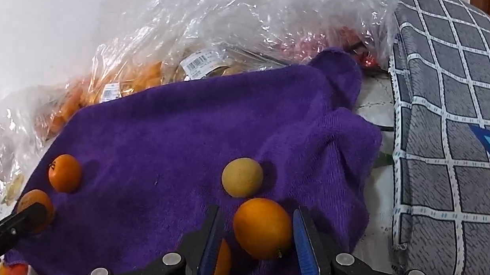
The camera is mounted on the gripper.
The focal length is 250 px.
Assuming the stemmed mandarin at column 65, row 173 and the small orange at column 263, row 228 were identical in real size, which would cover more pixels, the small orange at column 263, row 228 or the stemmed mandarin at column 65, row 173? The small orange.
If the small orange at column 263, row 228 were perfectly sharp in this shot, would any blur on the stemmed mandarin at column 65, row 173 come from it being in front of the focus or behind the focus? Behind the focus.
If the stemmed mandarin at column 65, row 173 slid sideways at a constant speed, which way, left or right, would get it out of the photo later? Right.
